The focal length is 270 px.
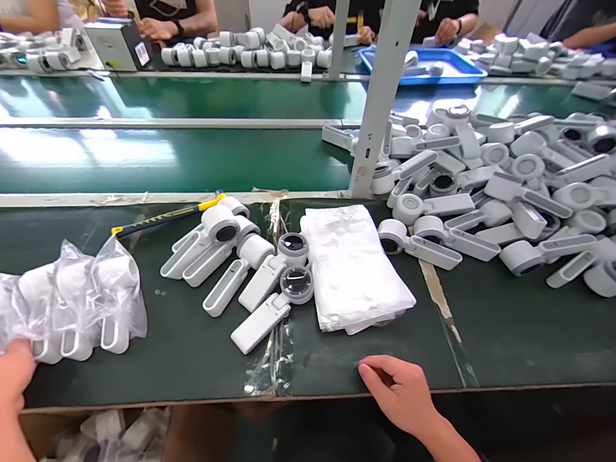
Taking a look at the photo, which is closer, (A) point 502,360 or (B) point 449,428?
(B) point 449,428

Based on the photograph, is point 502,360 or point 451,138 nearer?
point 502,360

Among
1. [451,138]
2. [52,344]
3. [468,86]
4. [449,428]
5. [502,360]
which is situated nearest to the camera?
[449,428]

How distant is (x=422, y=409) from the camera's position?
36.1 centimetres

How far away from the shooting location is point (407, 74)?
1.124m

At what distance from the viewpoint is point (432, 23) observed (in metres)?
1.273

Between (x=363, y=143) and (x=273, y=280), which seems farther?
(x=363, y=143)

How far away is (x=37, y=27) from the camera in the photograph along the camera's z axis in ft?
3.862

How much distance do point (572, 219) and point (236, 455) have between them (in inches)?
45.89

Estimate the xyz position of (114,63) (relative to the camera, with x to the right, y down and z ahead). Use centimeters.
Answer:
(-73.8, -63.7, 102.0)

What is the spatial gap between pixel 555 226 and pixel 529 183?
0.108 metres

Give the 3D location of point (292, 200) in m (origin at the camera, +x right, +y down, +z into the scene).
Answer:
(-0.038, -0.072, 0.639)

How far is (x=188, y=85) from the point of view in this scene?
5.769 ft

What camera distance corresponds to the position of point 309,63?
107.9 centimetres

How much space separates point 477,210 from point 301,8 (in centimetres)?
133.6

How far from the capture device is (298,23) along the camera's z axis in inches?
54.37

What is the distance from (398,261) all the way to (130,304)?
0.507 metres

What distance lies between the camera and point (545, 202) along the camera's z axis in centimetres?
56.7

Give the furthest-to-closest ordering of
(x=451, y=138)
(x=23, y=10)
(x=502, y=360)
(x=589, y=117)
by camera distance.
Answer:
(x=23, y=10)
(x=589, y=117)
(x=451, y=138)
(x=502, y=360)

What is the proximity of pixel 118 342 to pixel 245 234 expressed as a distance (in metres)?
0.267

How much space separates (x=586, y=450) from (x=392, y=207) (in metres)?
0.625

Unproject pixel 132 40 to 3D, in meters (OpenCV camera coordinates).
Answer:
(-0.658, -0.714, 1.004)

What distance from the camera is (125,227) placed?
0.560 m
